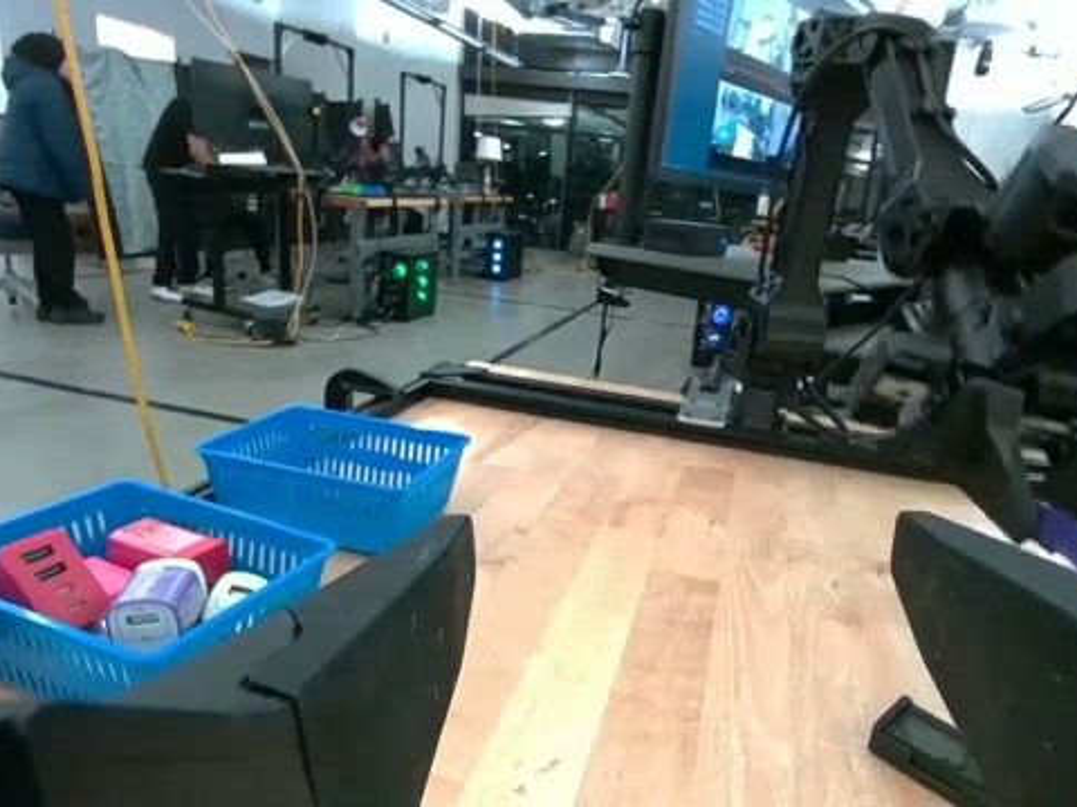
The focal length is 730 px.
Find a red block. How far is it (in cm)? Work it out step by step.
Location: (146, 541)
Opposite edges: (109, 538), (230, 562)
Span in the image = √((230 − 109)² + (562 − 538)²) = 123 px
Actual span ≈ 6.0 cm
Depth = focal length × actual span ÷ span in the image = 730 × 6.0 ÷ 123 = 35.6 cm
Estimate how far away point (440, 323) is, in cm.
422.2
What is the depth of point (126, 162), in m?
3.976
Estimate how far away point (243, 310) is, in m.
3.760
